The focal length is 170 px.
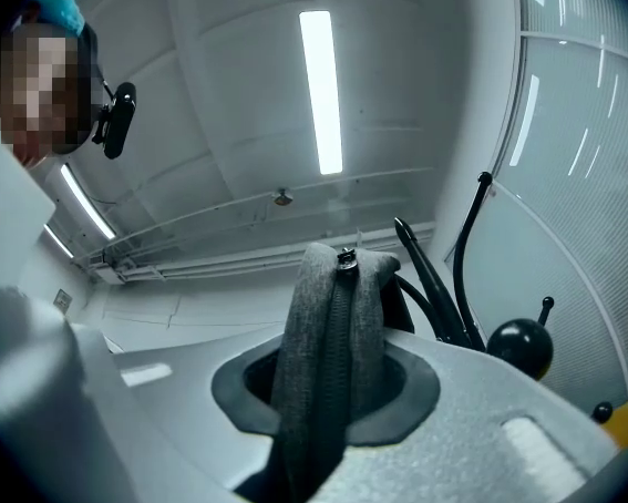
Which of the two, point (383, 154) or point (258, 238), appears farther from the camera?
point (258, 238)

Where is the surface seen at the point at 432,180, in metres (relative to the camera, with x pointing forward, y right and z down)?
(1.530, 1.332, -0.801)

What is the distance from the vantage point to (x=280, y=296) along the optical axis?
2056 mm

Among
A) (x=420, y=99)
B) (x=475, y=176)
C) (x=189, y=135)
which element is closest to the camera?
(x=475, y=176)

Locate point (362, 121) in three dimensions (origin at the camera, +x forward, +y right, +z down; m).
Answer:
(1.558, 0.537, -1.492)

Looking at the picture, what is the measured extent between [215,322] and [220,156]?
2.100m

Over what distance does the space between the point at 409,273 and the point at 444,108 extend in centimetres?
188.0

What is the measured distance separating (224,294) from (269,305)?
2.401 ft

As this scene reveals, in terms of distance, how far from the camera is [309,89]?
2.660 ft

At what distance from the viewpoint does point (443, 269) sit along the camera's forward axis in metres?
1.618

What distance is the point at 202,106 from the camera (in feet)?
4.405

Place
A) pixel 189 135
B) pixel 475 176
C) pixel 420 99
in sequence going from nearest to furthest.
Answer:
pixel 475 176
pixel 420 99
pixel 189 135

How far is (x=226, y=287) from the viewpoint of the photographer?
2.256 m

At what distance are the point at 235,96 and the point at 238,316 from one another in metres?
2.535

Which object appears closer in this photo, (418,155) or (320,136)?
(320,136)

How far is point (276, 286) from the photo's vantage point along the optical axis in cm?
215.7

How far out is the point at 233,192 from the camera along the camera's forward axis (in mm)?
2209

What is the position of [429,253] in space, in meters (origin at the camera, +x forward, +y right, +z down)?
(1.868, 1.469, 0.038)

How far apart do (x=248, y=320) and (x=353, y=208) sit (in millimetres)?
1963

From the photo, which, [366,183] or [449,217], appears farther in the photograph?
[366,183]

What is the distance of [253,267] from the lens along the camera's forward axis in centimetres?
194.5

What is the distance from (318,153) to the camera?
1142 millimetres

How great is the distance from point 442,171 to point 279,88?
1.939m
